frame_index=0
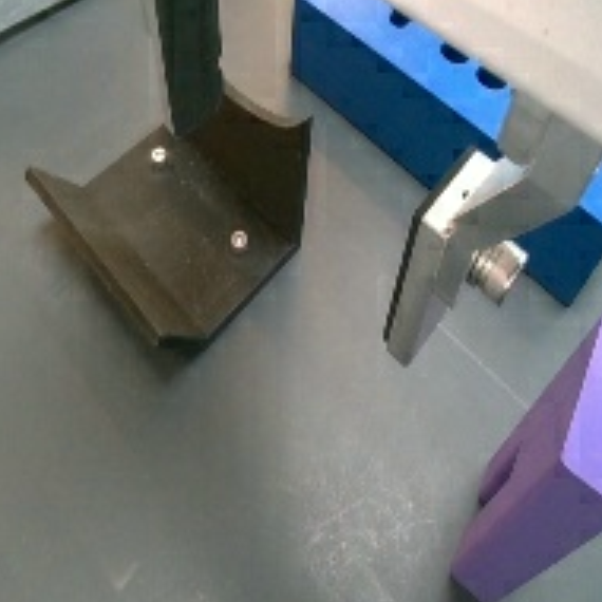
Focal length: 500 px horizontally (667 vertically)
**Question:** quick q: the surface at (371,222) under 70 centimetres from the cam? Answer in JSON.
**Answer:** {"value": true}

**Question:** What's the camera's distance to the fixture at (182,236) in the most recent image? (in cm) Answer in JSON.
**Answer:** {"value_cm": 29}

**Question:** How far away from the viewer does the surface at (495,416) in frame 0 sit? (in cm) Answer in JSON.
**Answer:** {"value_cm": 26}

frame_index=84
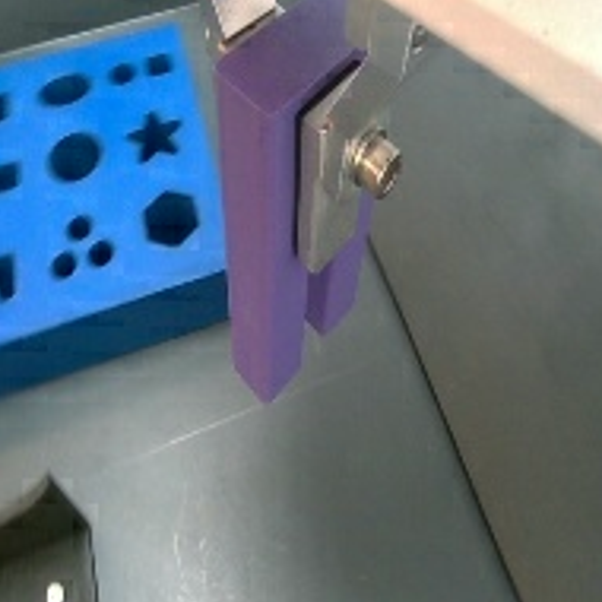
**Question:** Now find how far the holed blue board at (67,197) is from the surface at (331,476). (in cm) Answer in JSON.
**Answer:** {"value_cm": 25}

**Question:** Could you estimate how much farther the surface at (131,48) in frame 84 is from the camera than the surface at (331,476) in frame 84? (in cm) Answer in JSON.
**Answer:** {"value_cm": 11}

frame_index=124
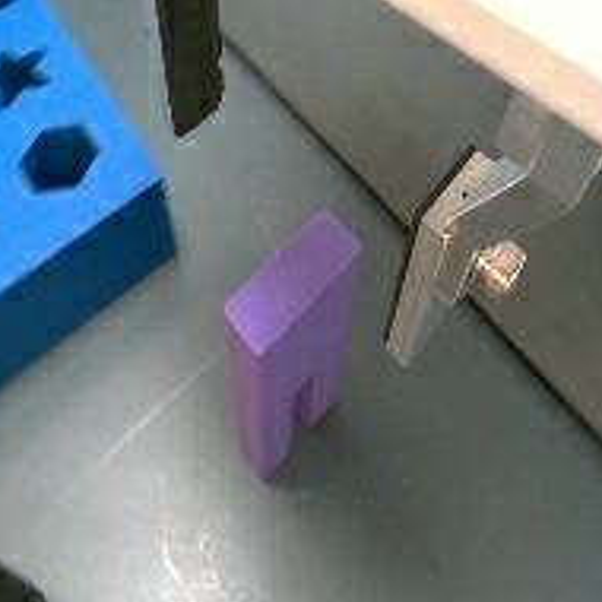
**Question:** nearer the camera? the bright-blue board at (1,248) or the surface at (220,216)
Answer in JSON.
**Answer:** {"value": "bright-blue board at (1,248)"}

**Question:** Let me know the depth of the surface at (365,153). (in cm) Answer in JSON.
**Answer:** {"value_cm": 33}

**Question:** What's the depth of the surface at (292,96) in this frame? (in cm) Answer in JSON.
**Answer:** {"value_cm": 36}

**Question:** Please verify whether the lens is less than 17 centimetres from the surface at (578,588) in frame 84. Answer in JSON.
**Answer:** {"value": false}

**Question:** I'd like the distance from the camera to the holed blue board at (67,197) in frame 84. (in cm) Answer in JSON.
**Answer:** {"value_cm": 37}

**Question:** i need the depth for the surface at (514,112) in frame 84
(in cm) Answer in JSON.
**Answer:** {"value_cm": 35}

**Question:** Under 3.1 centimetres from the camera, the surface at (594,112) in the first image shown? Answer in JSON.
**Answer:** {"value": false}

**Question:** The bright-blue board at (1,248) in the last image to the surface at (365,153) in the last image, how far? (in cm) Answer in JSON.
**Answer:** {"value_cm": 22}

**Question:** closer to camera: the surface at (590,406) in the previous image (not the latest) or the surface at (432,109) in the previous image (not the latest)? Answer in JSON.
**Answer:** {"value": "surface at (590,406) in the previous image (not the latest)"}

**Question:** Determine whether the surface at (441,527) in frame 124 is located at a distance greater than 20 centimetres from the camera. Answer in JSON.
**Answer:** {"value": true}

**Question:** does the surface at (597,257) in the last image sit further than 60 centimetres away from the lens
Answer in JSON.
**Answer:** {"value": false}

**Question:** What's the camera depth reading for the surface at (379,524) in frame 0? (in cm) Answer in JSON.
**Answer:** {"value_cm": 23}

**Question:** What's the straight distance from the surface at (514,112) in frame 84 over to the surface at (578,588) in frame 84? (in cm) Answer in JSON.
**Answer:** {"value_cm": 23}

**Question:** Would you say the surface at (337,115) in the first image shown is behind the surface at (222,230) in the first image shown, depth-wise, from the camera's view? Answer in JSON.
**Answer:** {"value": true}

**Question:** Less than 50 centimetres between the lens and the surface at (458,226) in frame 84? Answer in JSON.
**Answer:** {"value": true}

